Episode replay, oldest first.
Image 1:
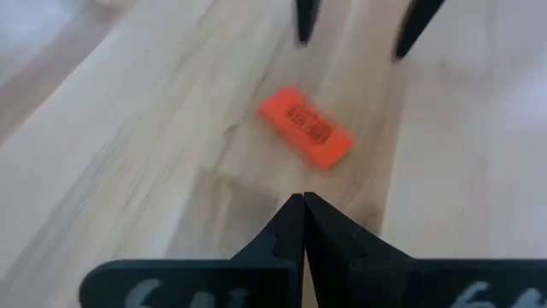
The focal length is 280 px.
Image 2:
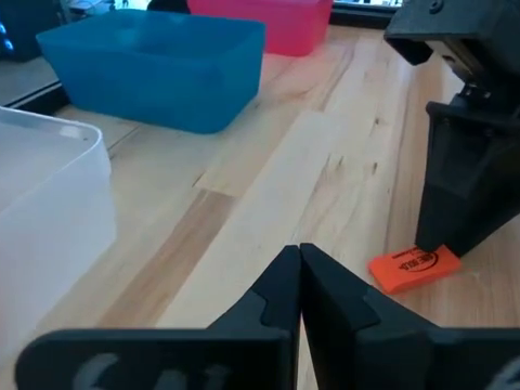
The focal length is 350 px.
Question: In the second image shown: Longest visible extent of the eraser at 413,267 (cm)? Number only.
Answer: 4.9

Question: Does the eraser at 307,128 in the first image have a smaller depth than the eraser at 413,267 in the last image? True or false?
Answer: True.

